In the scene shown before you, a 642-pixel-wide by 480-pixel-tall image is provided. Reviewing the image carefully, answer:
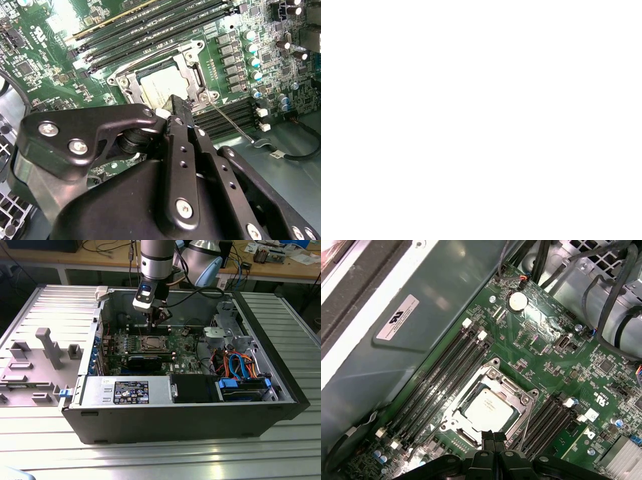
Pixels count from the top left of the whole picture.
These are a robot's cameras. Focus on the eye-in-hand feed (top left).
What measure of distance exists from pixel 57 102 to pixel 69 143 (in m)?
0.173

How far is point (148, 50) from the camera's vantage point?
196 millimetres

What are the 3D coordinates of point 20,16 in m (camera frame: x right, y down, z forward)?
(-0.124, -0.092, 0.182)

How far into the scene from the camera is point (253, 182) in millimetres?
100

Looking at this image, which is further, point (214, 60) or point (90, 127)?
point (214, 60)

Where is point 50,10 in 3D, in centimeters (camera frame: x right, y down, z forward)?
(-9.6, -9.6, 17.9)

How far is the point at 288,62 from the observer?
0.666 ft

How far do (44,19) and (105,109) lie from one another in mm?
141

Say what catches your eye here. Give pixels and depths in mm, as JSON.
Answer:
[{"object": "loose locking lever", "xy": [232, 121], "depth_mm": 233}]

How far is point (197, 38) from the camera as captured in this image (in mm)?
191

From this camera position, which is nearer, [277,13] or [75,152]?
[75,152]

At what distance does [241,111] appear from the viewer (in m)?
0.228

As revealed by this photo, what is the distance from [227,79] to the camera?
0.208 meters

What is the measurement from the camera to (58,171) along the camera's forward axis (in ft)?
0.230

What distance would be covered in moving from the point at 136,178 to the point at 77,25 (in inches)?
6.56

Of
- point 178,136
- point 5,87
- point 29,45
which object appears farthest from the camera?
point 5,87

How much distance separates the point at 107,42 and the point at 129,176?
153mm

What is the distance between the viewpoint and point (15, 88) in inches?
8.21
